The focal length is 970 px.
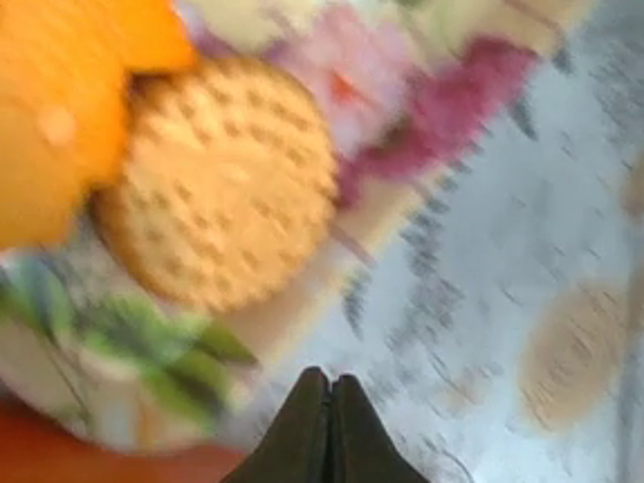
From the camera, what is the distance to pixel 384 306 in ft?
0.76

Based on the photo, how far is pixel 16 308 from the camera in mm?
175

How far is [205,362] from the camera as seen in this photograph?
0.20 metres

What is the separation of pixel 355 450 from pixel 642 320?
0.21 metres

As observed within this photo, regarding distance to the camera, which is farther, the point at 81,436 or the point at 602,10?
the point at 602,10

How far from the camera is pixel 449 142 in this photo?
8.21 inches

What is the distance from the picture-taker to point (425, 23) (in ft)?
0.70

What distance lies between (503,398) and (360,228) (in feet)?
0.29

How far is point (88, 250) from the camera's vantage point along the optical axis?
18.1 centimetres

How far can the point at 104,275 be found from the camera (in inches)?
7.23

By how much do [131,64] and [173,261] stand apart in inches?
1.47

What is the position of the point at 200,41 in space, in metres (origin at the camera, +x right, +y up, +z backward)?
(-0.022, 0.037, -0.181)

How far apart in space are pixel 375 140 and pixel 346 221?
0.02 m

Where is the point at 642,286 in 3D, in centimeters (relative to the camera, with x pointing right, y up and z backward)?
(9.8, -1.4, -29.0)

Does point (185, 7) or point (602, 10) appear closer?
point (185, 7)

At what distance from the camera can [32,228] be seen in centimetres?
15.7

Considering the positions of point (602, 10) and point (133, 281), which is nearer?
point (133, 281)

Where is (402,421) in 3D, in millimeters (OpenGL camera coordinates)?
(21, -46, -247)

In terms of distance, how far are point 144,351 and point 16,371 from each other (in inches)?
1.26

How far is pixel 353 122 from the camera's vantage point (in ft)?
0.68

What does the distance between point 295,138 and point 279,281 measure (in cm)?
3.0
